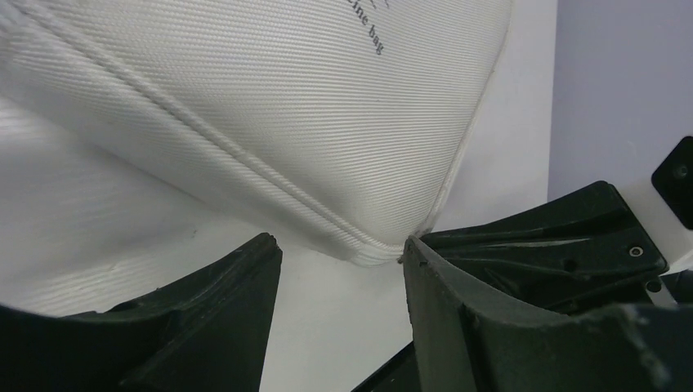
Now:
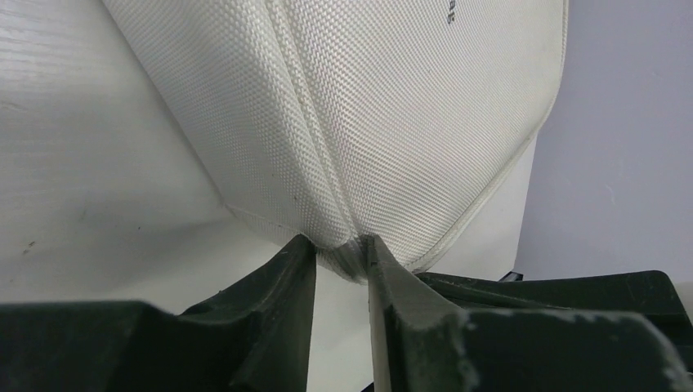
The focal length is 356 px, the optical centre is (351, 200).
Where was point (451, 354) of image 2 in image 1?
on the gripper
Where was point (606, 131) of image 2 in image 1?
[619, 91]
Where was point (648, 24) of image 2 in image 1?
out of view
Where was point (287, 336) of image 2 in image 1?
on the gripper
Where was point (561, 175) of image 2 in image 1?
[579, 137]
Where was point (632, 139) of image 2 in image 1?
[644, 94]
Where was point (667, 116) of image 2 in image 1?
[677, 67]
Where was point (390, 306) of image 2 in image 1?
on the gripper
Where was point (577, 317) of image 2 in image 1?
on the gripper
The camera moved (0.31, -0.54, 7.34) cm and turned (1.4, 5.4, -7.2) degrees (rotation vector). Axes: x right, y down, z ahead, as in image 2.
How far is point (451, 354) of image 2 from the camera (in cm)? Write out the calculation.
Same point in image 1: it moves with the camera, so can't triangulate
Depth ≈ 3.2 cm
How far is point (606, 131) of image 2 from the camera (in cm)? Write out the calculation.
Same point in image 1: (619, 91)
Lens distortion: small
Without the rotation = (619, 91) rotated by (-1.4, -5.4, 7.2) degrees = (578, 137)
Disparity in x = 578 − 606 = -28 px
Pixels from centre = 578 − 351 = 227 px
Depth = (focal length × move right − pixels from centre × move ahead) / disparity = (356 × 0.31 − 227 × 7.34) / (-28) = (110.36 − 1666.18) / (-28) = -1555.82 / (-28) = 55.6 cm
